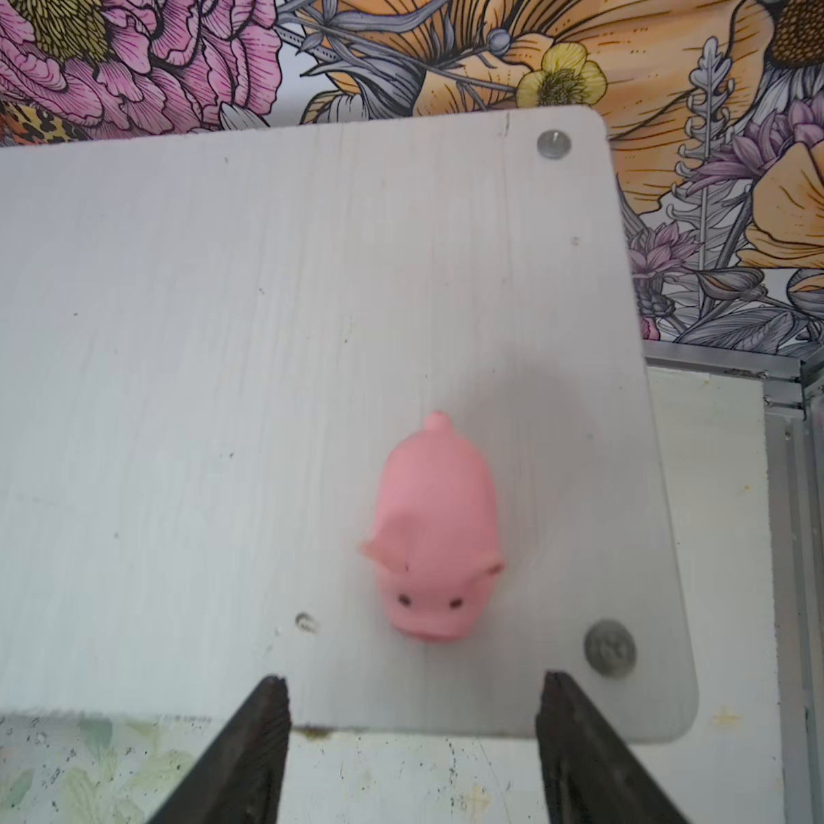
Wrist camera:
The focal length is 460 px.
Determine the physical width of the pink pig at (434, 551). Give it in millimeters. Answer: 28
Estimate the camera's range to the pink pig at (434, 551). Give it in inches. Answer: 3.9
